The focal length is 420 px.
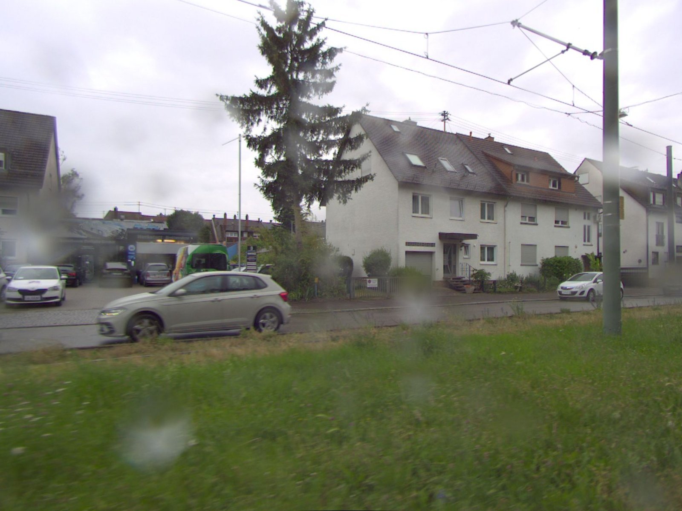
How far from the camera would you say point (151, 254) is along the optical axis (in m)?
33.2

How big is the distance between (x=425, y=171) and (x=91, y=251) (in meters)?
24.8

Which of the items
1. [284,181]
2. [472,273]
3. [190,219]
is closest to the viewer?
[284,181]

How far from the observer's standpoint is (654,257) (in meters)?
39.3

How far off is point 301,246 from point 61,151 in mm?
37707

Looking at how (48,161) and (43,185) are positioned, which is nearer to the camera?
(43,185)

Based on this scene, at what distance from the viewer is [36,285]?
15.4 meters

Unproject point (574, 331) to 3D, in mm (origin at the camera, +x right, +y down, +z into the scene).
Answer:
(4216, 1312, 7452)

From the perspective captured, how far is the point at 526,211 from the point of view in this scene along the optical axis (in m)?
30.8

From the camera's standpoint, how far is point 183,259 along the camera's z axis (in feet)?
60.7

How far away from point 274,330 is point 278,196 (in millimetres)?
13626

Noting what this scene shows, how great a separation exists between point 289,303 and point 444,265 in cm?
1974

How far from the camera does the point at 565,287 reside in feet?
69.9

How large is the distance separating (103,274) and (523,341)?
2736cm

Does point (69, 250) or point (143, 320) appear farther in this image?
point (69, 250)

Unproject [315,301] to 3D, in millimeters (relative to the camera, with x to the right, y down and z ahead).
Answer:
(-1068, 1867, 17756)

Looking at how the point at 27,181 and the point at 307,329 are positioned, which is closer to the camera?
the point at 307,329

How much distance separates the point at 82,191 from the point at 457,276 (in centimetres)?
4102

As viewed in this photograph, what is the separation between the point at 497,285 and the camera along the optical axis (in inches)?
997

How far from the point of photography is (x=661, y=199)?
40568mm

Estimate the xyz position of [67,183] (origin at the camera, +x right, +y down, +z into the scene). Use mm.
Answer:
(-29407, -7455, 46050)

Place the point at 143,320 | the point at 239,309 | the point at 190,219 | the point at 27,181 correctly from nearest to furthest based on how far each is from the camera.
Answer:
the point at 143,320
the point at 239,309
the point at 27,181
the point at 190,219

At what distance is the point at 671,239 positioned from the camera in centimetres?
3991
